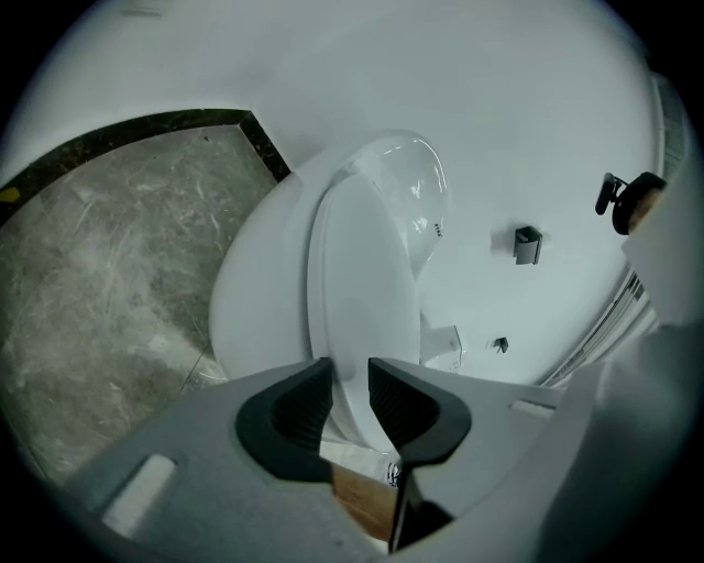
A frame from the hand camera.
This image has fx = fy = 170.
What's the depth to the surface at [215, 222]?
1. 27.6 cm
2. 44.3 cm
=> 2
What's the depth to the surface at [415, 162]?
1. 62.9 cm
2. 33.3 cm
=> 2
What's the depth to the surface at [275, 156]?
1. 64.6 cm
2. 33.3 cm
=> 1
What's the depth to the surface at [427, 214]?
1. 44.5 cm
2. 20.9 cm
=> 1
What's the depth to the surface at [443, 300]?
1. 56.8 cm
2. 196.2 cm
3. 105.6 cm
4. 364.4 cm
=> 3
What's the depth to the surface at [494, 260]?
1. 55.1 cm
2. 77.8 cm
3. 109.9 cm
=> 2
